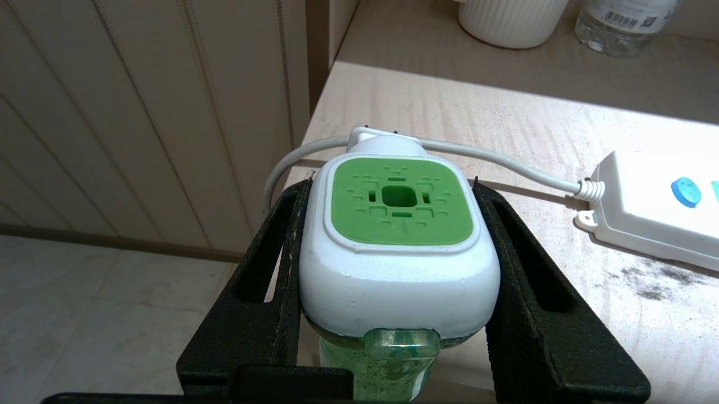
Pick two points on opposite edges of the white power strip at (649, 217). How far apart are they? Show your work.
Actual size ≈ 5.8 cm
Endpoints: (646, 253), (656, 153)
Size in the image = sqrt((656 - 646)^2 + (253 - 153)^2) = 100 px
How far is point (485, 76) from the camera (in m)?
0.301
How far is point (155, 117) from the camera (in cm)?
62.1
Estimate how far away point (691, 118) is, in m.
0.286
